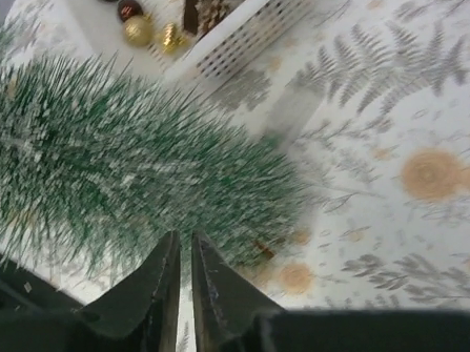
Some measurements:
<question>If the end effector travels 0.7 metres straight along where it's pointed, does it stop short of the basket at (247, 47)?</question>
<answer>no</answer>
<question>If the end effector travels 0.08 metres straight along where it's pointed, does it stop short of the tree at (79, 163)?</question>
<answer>no</answer>
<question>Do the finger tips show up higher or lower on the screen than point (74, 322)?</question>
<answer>higher</answer>
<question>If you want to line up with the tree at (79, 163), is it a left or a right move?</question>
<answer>left</answer>
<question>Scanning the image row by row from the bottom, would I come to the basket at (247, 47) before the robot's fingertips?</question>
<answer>no</answer>
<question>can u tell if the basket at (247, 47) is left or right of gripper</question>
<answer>right</answer>
